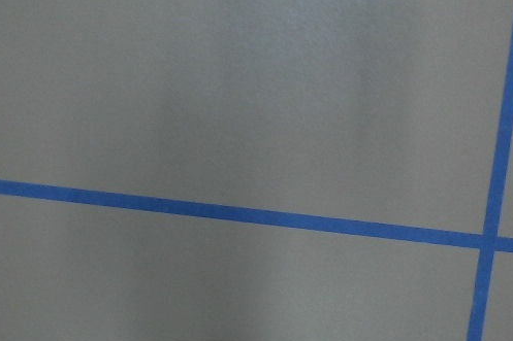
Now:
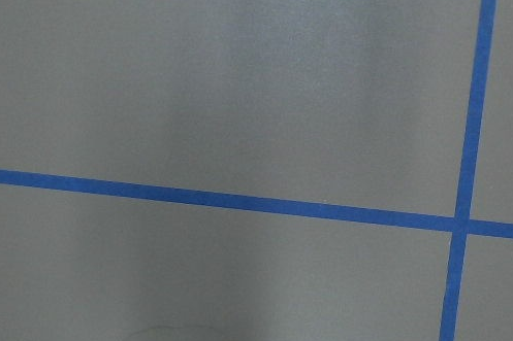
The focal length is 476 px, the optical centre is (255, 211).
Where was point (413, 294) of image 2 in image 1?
[439, 310]
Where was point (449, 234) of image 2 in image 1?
[476, 251]
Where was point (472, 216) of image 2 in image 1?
[500, 234]
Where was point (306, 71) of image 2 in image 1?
[334, 83]
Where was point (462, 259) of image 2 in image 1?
[489, 276]
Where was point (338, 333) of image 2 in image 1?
out of view
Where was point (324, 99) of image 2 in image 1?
[353, 112]
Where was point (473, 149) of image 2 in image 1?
[502, 166]
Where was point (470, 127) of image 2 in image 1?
[499, 143]
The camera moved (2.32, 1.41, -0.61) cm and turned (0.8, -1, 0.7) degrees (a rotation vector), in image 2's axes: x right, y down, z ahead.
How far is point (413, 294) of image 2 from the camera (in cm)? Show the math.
In image 1: (439, 310)
Lens distortion: small
Corrected for the turn = (439, 310) rotated by (-0.8, 1, -0.7) degrees = (450, 315)
Disparity in x = 450 - 413 = 37 px
Pixels from centre = 450 - 255 = 195 px
Depth = (focal length · move right - pixels from centre · move ahead) / disparity = (476 · 2.32 - 195 · (-0.61)) / 37 = (1104.32 - (-118.95)) / 37 = 1223.27 / 37 = 33.1 cm
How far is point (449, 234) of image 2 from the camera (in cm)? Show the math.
In image 1: (476, 251)
Lens distortion: small
Corrected for the turn = (476, 251) rotated by (-0.8, 1, -0.7) degrees = (487, 255)
Disparity in x = 487 - 449 = 38 px
Pixels from centre = 487 - 255 = 232 px
Depth = (focal length · move right - pixels from centre · move ahead) / disparity = (476 · 2.32 - 232 · (-0.61)) / 38 = (1104.32 - (-141.52)) / 38 = 1245.84 / 38 = 32.8 cm
